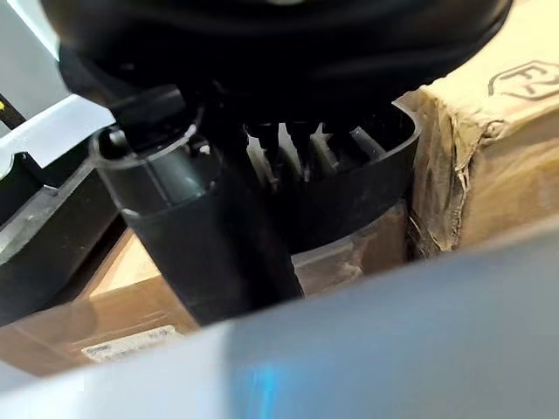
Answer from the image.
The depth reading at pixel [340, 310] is 12 cm.
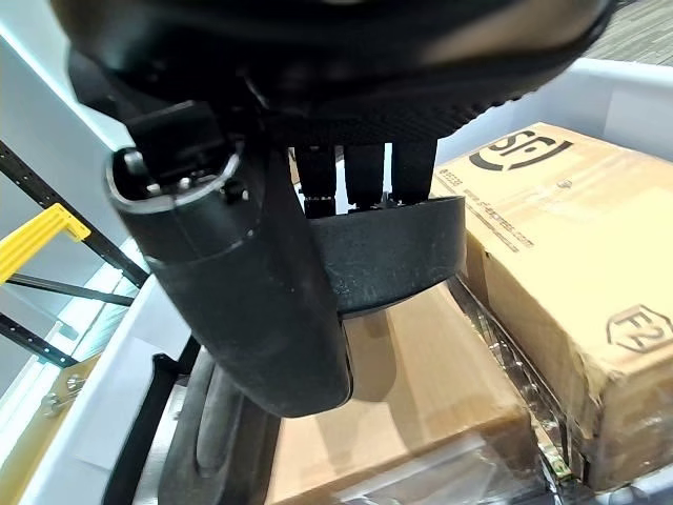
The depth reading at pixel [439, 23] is 4 cm.
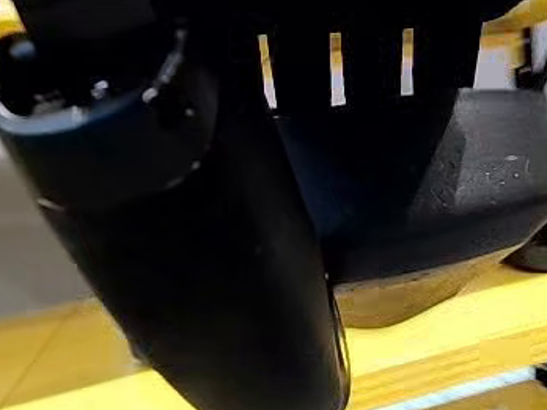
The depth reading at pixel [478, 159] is 9 cm.
